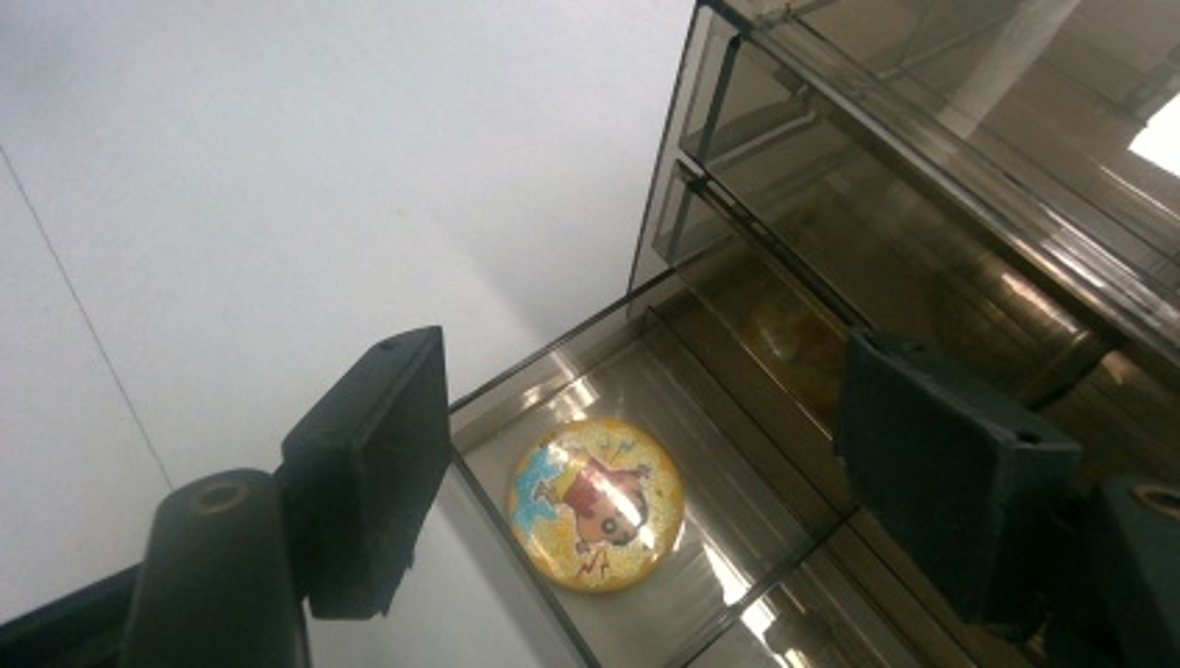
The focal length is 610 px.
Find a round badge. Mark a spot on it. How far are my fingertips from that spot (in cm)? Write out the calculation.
Where the fingertips would meet: pixel (636, 368), depth: about 11.2 cm
Round badge: pixel (596, 494), depth: about 15.0 cm
Ahead = object depth - fingertip depth = 15.0 - 11.2 = 3.8 cm
Right of the fingertips: about -0.7 cm
Down from the fingertips: about 3.3 cm
Straight-line distance = sqrt(ahead^2 + right^2 + down^2) = sqrt(3.8^2 + (-0.7)^2 + 3.3^2) = 5.1 cm
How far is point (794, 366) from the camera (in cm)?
13.1
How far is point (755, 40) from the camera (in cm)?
9.8
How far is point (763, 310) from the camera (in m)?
0.13
